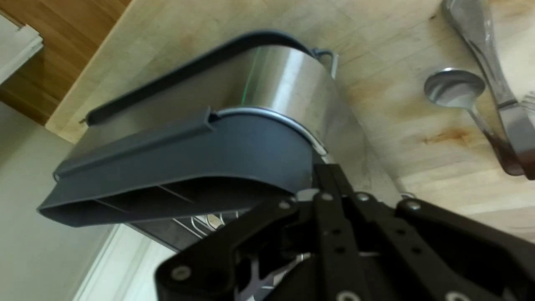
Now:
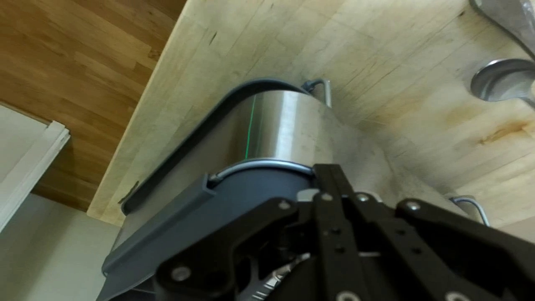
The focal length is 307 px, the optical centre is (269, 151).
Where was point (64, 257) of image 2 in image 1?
[19, 169]
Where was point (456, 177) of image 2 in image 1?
[398, 168]
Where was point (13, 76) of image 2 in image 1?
out of view
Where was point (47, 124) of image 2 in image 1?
[19, 27]
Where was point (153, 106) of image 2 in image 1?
[129, 33]
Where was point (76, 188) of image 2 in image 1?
[42, 102]
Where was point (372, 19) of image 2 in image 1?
[353, 0]
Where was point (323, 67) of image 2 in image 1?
[300, 35]
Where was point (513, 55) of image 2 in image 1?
[467, 68]
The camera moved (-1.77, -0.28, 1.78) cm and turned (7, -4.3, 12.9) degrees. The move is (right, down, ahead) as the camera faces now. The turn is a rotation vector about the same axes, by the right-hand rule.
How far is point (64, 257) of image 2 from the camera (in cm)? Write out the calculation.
Match in image 1: (19, 169)
Lens distortion: small
Corrected for the turn = (19, 169) rotated by (-7, 4.3, -12.9) degrees = (63, 256)
Shift in x = 63 - 64 = -1 px, too small to triangulate
Depth ≈ 230.6 cm
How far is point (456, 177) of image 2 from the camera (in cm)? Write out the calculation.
Match in image 1: (398, 168)
Lens distortion: small
Corrected for the turn = (398, 168) rotated by (-7, 4.3, -12.9) degrees = (432, 174)
Shift in x = 432 - 456 = -24 px
Pixels from centre = 432 - 269 = 163 px
Depth = (focal length · move right - pixels from centre · move ahead) / shift = (307 · (-1.77) - 163 · 1.78) / (-24) = (-543.39 - 290.14) / (-24) = -833.53 / (-24) = 34.7 cm
